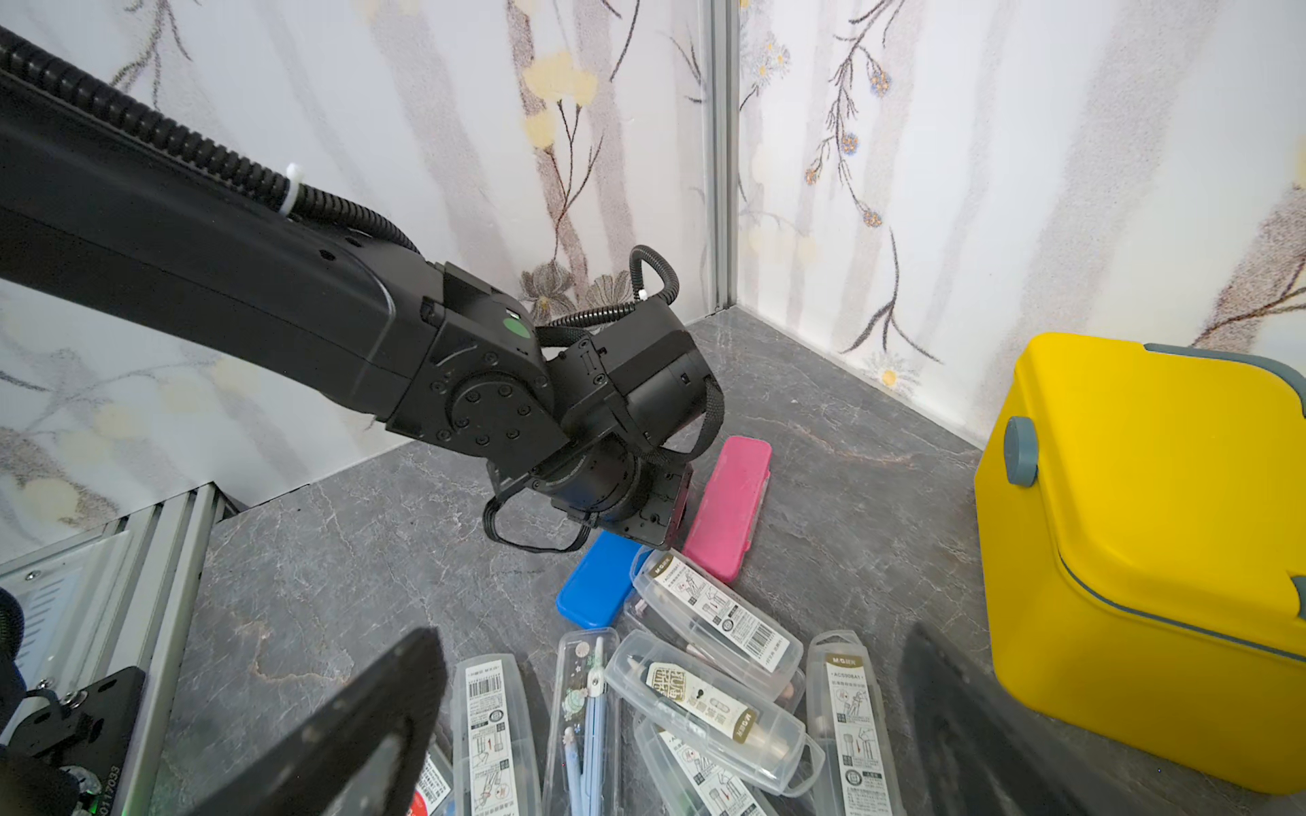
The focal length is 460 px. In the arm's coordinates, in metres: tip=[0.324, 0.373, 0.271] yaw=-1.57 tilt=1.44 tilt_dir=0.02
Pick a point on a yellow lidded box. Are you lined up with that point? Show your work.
Yellow lidded box: at (1144, 528)
Where the gripper would land if it went straight down: below the image
Gap right in the image ≈ 0.233 m
Gap up in the image ≈ 0.109 m
Image right, in the arm's axes = (cos(yaw), sin(yaw)) = (cos(-1.57), sin(-1.57)) = (0.001, -1.000)
Image up, in the arm's axes = (-sin(yaw), cos(yaw)) = (1.000, 0.001)
Move = gap right * image right + gap up * image up = 0.233 * (0.001, -1.000) + 0.109 * (1.000, 0.001) = (0.109, -0.233) m
New position = tip + move = (0.324, 0.373) + (0.109, -0.233) = (0.433, 0.140) m
Length of the move = sqrt(0.109^2 + (-0.233)^2) = 0.257 m
Lined up (within 0.02 m)? 0.257 >= 0.02, so no
